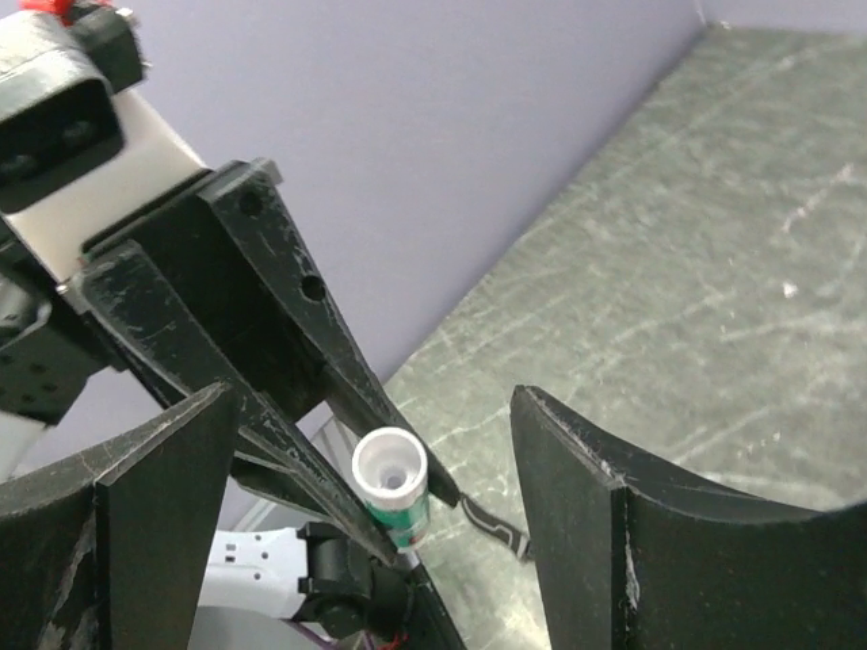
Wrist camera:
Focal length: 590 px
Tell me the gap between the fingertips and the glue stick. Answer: 26 millimetres
